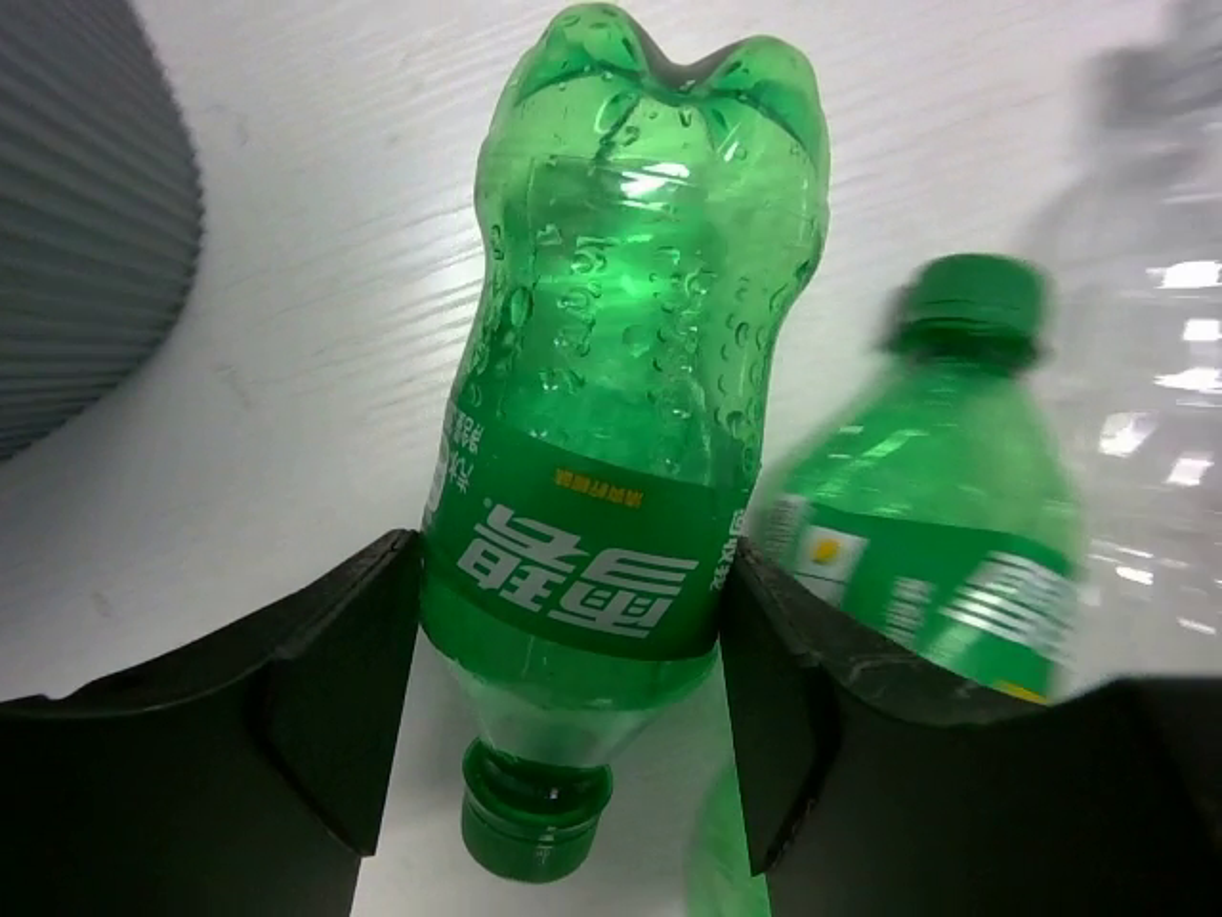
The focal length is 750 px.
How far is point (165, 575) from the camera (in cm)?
18.4
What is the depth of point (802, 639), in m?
0.092
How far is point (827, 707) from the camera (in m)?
0.076
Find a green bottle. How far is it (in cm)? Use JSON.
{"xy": [652, 191], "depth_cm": 11.0}
